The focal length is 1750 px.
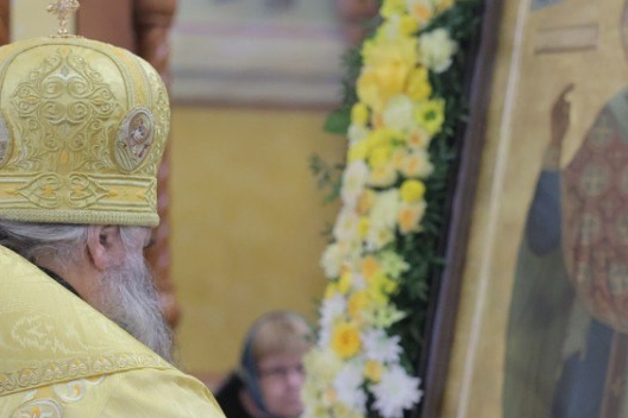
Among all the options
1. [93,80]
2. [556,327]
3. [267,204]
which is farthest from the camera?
[267,204]

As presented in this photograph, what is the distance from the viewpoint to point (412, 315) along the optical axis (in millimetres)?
3728

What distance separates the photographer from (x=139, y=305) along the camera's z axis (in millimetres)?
2494

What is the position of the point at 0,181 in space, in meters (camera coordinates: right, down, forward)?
(-0.44, -0.04, 2.47)

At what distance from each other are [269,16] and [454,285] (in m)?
6.90

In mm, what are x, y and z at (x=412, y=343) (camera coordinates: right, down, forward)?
(210, 288, 3720)

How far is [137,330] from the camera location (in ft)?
8.09

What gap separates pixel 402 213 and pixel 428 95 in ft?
0.87

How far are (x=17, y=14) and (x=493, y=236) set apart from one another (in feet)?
6.24

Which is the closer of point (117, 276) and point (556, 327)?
point (117, 276)

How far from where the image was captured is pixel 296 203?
10.0 meters

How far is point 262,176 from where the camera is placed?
9.99 m

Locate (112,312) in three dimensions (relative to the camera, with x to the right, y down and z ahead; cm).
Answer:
(-28, 15, 247)

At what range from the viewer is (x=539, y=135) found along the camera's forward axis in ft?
12.0

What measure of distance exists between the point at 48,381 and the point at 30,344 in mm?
55

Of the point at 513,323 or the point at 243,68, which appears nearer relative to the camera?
the point at 513,323

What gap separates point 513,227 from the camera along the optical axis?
11.9 feet

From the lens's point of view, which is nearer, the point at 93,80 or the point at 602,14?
the point at 93,80

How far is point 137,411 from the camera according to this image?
2233mm

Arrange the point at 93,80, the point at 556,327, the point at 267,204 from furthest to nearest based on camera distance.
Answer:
the point at 267,204
the point at 556,327
the point at 93,80

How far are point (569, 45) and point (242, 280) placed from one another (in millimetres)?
6454

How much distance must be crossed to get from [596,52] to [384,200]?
55 cm

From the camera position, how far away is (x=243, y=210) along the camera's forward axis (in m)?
9.97
